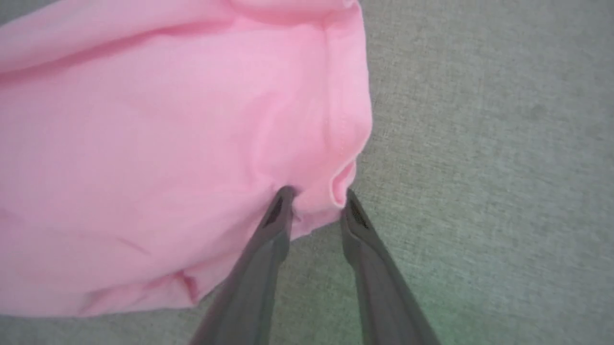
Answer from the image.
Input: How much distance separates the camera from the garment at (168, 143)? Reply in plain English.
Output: Depth: 4.2 inches.
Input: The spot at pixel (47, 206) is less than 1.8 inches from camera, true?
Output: no
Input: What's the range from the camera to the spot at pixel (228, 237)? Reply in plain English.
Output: It's 3.8 inches away.
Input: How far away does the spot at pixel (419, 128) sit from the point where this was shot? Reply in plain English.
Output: About 4.2 inches from the camera.
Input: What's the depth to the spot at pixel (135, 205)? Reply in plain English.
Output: About 4.0 inches.
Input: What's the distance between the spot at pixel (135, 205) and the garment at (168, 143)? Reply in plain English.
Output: It comes to 1.2 inches.
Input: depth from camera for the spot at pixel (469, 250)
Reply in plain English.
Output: Approximately 3.7 inches.
